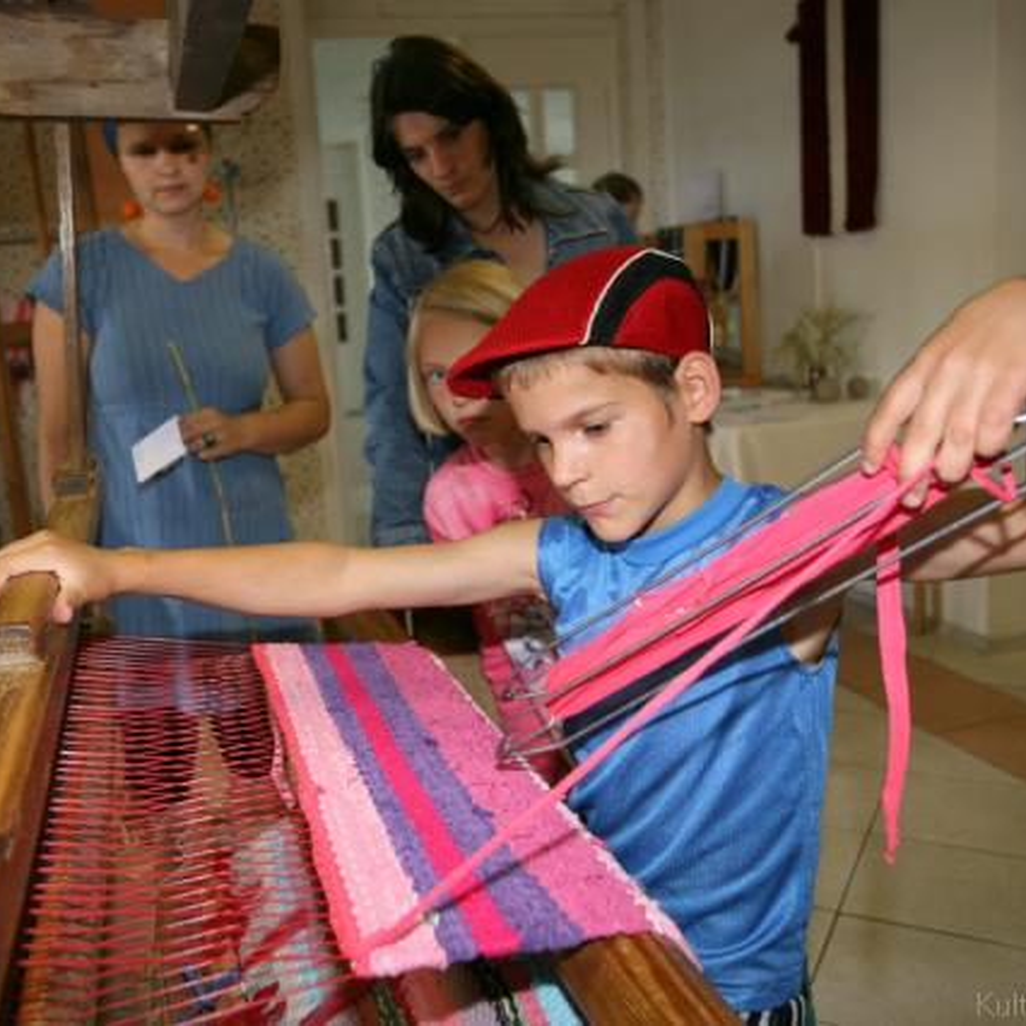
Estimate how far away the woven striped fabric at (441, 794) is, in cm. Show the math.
Edges: (253, 649), (681, 945)
Actual span ~ 45.7 cm
Apparent span = sqrt((681 - 253)**2 + (945 - 649)**2) = 520 px
Focal length ~ 1060 px
Distance from the camera = focal length * actual span / apparent span = 1060 * 45.7 / 520 = 93.2 cm
